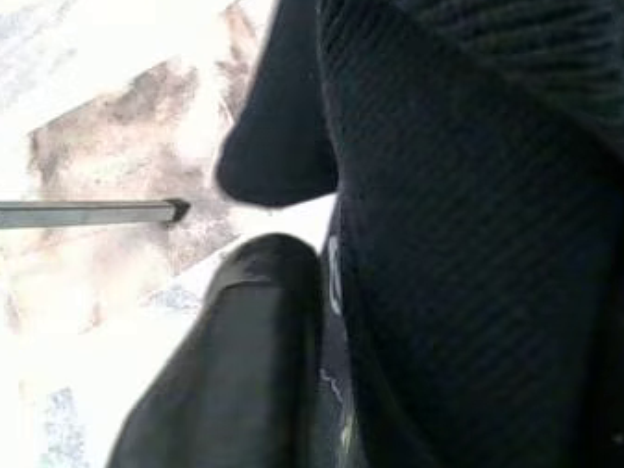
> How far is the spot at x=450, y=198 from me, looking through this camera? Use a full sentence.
Judging by eye, the spot at x=450, y=198 is 0.07 m from the camera.
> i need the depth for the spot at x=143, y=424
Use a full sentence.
The spot at x=143, y=424 has a depth from the camera of 0.06 m.
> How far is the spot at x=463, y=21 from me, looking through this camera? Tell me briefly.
The spot at x=463, y=21 sits 0.06 m from the camera.
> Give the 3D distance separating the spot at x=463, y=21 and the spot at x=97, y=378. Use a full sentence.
The direct distance between the spot at x=463, y=21 and the spot at x=97, y=378 works out to 0.88 m.
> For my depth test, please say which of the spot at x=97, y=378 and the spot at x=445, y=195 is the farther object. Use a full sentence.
Looking at the spot at x=97, y=378 and the spot at x=445, y=195, the one further back is the spot at x=97, y=378.
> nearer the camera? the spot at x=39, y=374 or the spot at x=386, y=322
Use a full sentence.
Of the two, the spot at x=39, y=374 and the spot at x=386, y=322, the one nearest the camera is the spot at x=386, y=322.
